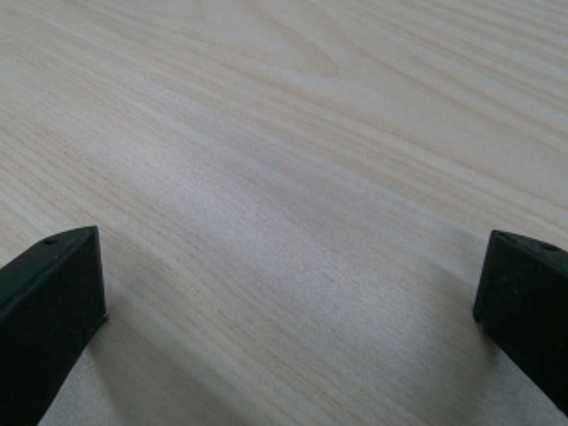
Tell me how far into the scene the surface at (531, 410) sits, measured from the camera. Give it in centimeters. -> 8.8 cm
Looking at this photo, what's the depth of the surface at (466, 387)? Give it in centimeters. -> 9.8 cm
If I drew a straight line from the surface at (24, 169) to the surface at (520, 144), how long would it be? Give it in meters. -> 0.156 m
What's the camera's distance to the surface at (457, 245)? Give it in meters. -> 0.114 m
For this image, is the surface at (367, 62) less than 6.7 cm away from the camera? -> Nope
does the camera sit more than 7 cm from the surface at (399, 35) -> Yep
